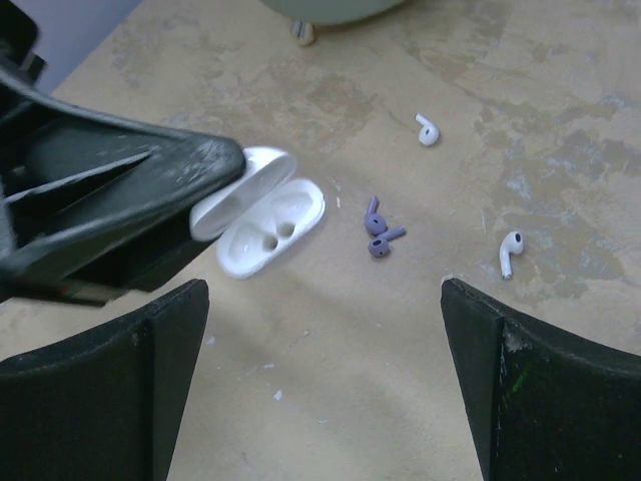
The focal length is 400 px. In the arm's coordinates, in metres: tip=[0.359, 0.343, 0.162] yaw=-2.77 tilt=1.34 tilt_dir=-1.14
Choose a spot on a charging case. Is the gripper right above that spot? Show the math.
Charging case: at (263, 210)
Going straight down, the gripper lands at: (379, 353)
Error right in the picture ≈ -0.019 m
Error up in the picture ≈ 0.027 m
Picture right, in the arm's axes = (cos(yaw), sin(yaw)) = (cos(-2.77), sin(-2.77)) = (-0.932, -0.363)
Picture up, in the arm's axes = (-sin(yaw), cos(yaw)) = (0.363, -0.932)
Move = error right × picture right + error up × picture up = -0.019 × (-0.932, -0.363) + 0.027 × (0.363, -0.932) = (0.028, -0.018) m
Target = tip + move = (0.359, 0.343) + (0.028, -0.018) = (0.387, 0.325) m
Length of the move = √(0.028² + (-0.018)²) = 0.033 m
Lined up (within 0.02 m)? 0.033 ≥ 0.02, so no
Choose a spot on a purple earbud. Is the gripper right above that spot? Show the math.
Purple earbud: at (375, 220)
Going straight down, the gripper lands at: (379, 353)
Error right in the picture ≈ 0.005 m
Error up in the picture ≈ 0.097 m
Picture right, in the arm's axes = (cos(yaw), sin(yaw)) = (cos(-2.77), sin(-2.77)) = (-0.932, -0.363)
Picture up, in the arm's axes = (-sin(yaw), cos(yaw)) = (0.363, -0.932)
Move = error right × picture right + error up × picture up = 0.005 × (-0.932, -0.363) + 0.097 × (0.363, -0.932) = (0.031, -0.092) m
Target = tip + move = (0.359, 0.343) + (0.031, -0.092) = (0.390, 0.251) m
Length of the move = √(0.031² + (-0.092)²) = 0.097 m
Lined up (within 0.02 m)? 0.097 ≥ 0.02, so no
